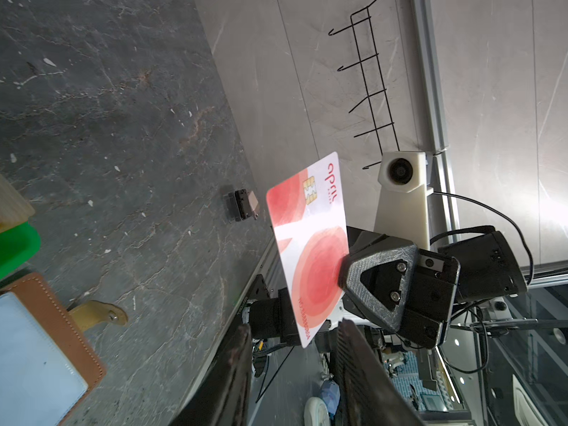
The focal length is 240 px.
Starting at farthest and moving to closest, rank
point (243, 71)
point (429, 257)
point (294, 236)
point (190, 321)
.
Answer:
point (243, 71) > point (190, 321) > point (429, 257) > point (294, 236)

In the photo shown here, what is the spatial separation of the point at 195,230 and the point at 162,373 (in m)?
0.176

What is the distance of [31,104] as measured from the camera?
0.713ft

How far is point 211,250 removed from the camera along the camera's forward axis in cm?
41.2

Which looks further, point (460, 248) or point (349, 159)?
point (349, 159)

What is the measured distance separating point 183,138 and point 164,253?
0.183 metres

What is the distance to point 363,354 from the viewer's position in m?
0.076

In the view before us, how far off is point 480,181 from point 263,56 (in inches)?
24.60

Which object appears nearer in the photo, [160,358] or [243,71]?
[160,358]

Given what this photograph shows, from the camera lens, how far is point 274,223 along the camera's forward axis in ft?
0.330

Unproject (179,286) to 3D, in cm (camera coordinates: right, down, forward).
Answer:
(-13.9, 9.1, 33.4)

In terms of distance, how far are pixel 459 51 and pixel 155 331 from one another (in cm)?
73.8

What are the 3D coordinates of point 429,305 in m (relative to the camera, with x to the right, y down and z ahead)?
(0.114, 0.067, 0.183)

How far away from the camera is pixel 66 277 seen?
22.2cm

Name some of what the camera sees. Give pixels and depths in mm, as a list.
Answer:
- red circle (321,278): 131 mm
- card holder (67,332): 210 mm
- small block (243,204): 491 mm

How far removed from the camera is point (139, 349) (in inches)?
10.56

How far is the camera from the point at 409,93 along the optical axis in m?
0.541

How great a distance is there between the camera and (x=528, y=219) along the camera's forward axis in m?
0.577
